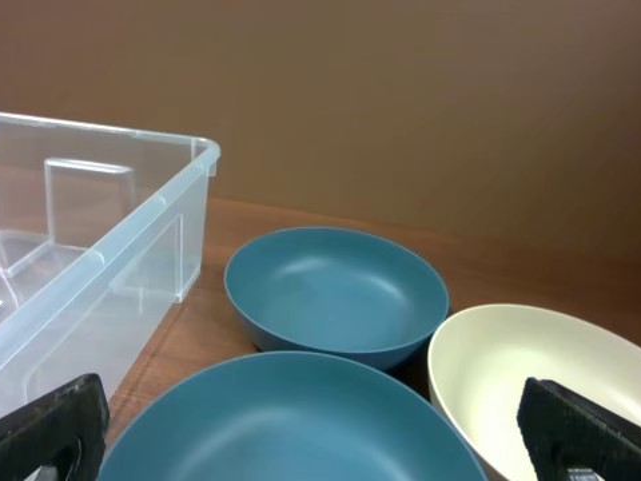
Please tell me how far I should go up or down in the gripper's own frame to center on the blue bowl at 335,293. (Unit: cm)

It's 17.0 cm down in the gripper's frame.

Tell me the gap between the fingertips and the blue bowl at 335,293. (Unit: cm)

Around 36.2 cm to the blue bowl at 335,293.

